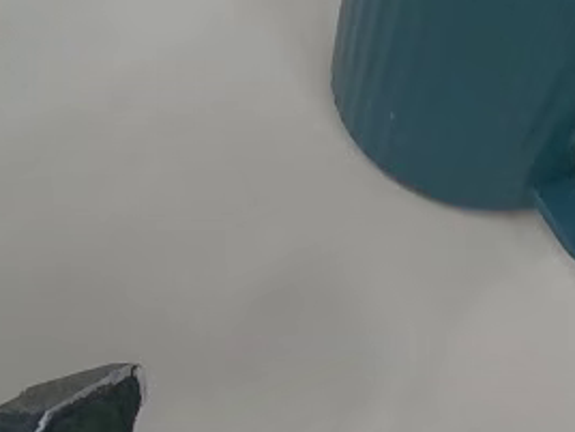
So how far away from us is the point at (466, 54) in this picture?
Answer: 6.5 inches.
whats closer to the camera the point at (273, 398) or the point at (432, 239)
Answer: The point at (273, 398).
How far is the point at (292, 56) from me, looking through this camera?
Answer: 8.8 inches.
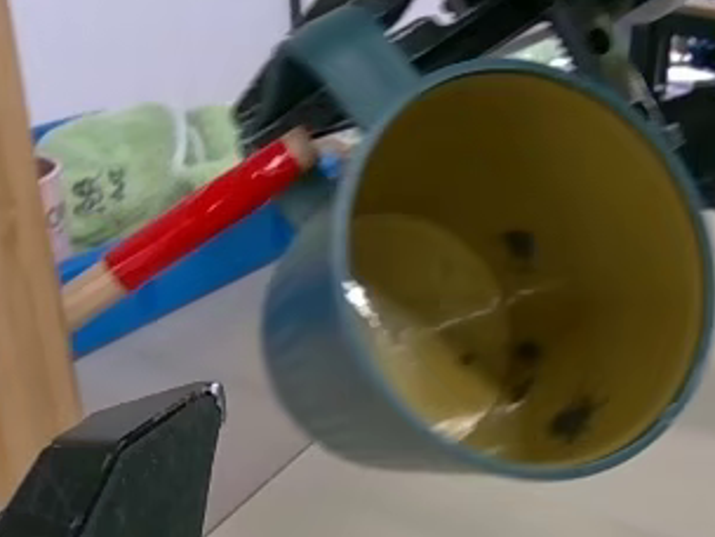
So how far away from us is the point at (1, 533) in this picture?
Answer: 2.7 inches.
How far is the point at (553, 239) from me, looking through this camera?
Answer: 8.3 inches.
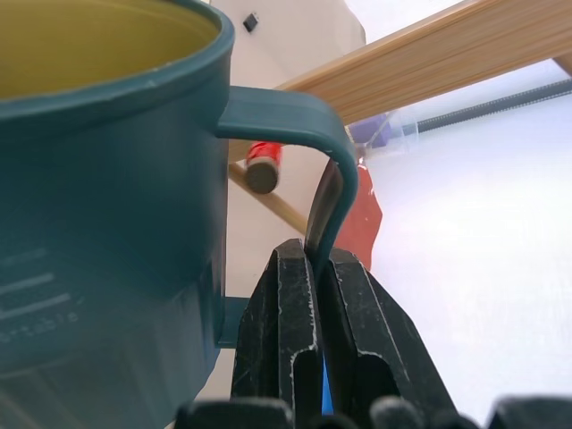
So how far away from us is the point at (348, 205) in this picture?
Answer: 2.7 inches.
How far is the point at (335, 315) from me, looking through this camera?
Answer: 2.7 inches.
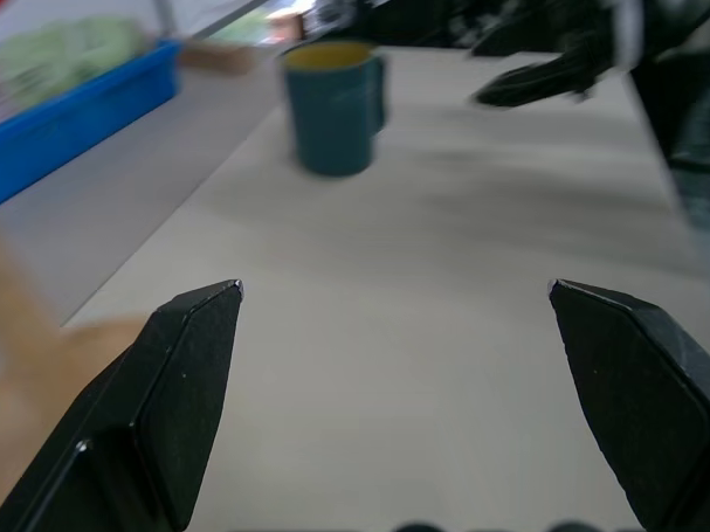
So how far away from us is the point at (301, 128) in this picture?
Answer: 15.8 inches.
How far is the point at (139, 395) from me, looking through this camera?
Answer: 2.4 inches.
